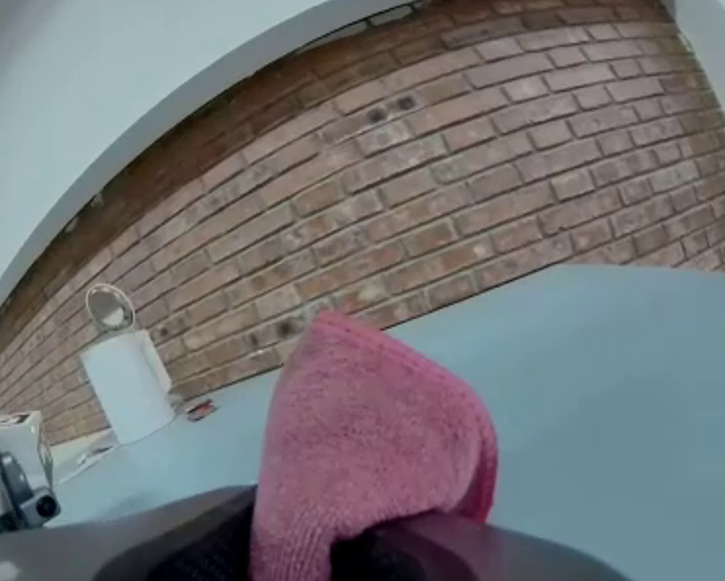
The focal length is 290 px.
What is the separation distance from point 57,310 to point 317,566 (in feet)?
3.911

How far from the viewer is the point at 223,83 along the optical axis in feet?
1.853

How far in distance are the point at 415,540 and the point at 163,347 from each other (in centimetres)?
81.6

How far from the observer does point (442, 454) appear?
0.083m

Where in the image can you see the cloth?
(360, 456)

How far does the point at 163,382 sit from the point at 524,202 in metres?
0.885

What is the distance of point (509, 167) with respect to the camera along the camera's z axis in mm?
603

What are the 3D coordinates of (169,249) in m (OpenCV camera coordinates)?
(-0.479, -0.120, 0.651)

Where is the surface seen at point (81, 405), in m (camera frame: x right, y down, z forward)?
(-0.983, 0.381, 0.695)

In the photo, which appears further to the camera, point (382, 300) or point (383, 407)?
point (382, 300)

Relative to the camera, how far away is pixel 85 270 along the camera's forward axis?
66.9cm

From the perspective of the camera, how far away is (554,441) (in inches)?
5.85

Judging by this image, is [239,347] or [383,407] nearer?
[383,407]

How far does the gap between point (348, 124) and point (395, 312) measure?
1.350ft

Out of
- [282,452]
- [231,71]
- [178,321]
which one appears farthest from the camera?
[178,321]

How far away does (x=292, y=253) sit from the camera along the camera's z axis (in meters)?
0.636

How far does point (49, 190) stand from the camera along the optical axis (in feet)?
1.727

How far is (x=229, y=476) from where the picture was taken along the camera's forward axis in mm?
221
